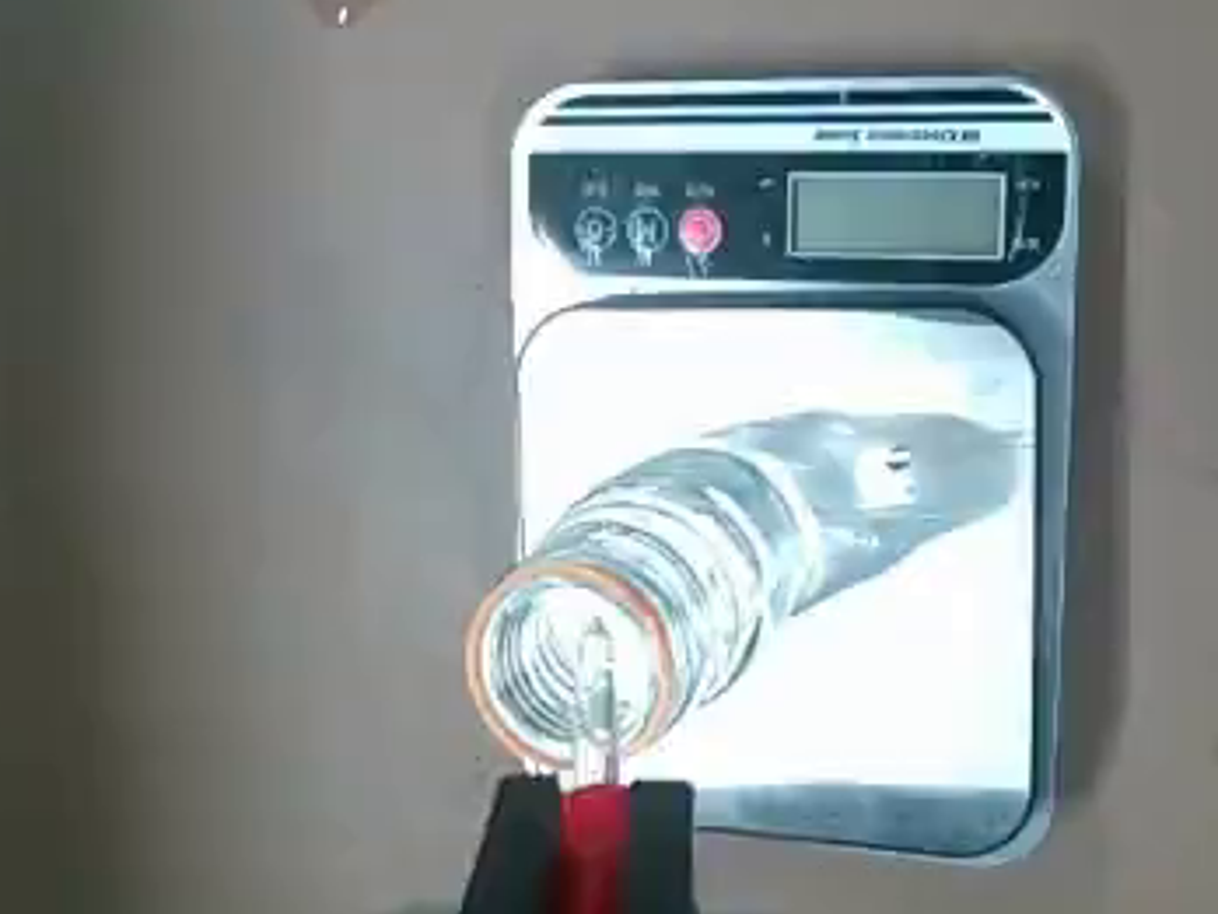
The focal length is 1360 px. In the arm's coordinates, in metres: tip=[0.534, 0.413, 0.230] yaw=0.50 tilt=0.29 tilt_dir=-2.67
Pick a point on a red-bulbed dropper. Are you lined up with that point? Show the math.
Red-bulbed dropper: at (586, 908)
Spot straight below the gripper: (865, 505)
Error right in the image ≈ 0.007 m (measured parallel to the ground, though from here the point appears left of the landing spot)
Error up in the image ≈ 0.004 m
Image right, in the arm's axes = (cos(yaw), sin(yaw)) = (cos(0.50), sin(0.50)) = (0.878, 0.479)
Image up, in the arm's axes = (-sin(yaw), cos(yaw)) = (-0.479, 0.878)
Move = error right · image right + error up · image up = 0.007 · (0.878, 0.479) + 0.004 · (-0.479, 0.878) = (0.004, 0.007) m
Target = tip + move = (0.534, 0.413) + (0.004, 0.007) = (0.538, 0.420) m
Distance to move = √(0.004² + 0.007²) = 0.008 m
Lined up (within 0.02 m)? 0.008 < 0.02, so yes
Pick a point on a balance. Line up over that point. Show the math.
Balance: at (901, 211)
Spot straight below the gripper: (865, 505)
Error right in the image ≈ 0.007 m
Error up in the image ≈ 0.074 m
Image right, in the arm's axes = (cos(yaw), sin(yaw)) = (cos(0.50), sin(0.50)) = (0.878, 0.479)
Image up, in the arm's axes = (-sin(yaw), cos(yaw)) = (-0.479, 0.878)
Move = error right · image right + error up · image up = 0.007 · (0.878, 0.479) + 0.074 · (-0.479, 0.878) = (-0.029, 0.068) m
Target = tip + move = (0.534, 0.413) + (-0.029, 0.068) = (0.505, 0.481) m
Distance to move = √((-0.029)² + 0.068²) = 0.074 m
Lined up to begin with (within 0.02 m)? 0.074 ≥ 0.02, so no
